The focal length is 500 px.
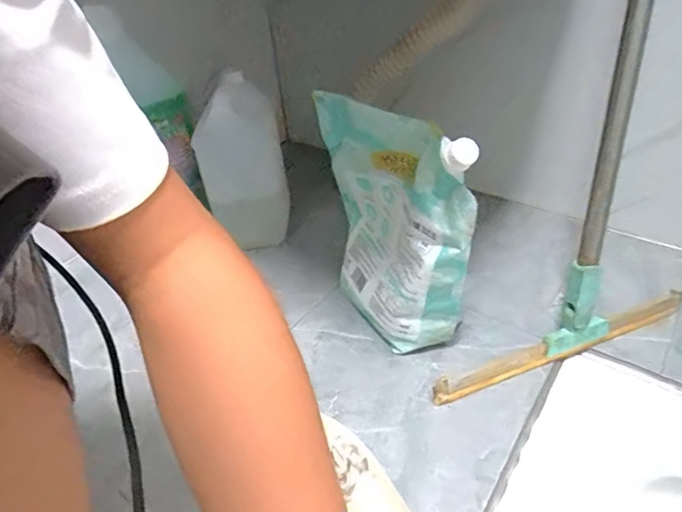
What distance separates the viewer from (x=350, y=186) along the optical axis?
0.623m

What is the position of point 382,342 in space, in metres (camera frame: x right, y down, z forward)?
(0.053, 0.106, 0.613)

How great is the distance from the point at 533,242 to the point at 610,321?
22.0 centimetres

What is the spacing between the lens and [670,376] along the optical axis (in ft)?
1.762

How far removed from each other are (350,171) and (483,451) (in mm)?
343

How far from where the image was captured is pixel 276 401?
0.215 metres

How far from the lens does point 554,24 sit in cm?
62.8

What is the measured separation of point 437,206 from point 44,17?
356 millimetres

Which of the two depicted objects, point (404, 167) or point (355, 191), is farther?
point (355, 191)

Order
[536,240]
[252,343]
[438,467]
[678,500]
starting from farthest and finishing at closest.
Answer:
[536,240]
[678,500]
[438,467]
[252,343]

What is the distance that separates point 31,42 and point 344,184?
465 millimetres

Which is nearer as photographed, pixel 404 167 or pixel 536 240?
pixel 404 167

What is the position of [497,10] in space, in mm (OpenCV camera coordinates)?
(246, -385, 769)

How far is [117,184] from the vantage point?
207 mm

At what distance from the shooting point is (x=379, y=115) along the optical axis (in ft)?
1.643

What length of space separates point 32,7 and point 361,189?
1.459 feet

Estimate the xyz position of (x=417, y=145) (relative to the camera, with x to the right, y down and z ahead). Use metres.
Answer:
(0.075, -0.107, 0.478)

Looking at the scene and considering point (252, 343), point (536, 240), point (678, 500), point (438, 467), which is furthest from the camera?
point (536, 240)

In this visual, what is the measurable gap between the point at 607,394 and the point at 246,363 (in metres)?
0.517

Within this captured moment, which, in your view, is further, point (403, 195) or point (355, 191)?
point (355, 191)

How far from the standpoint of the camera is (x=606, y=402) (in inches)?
22.68

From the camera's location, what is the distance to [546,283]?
675 mm

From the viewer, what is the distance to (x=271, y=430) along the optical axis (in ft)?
0.690
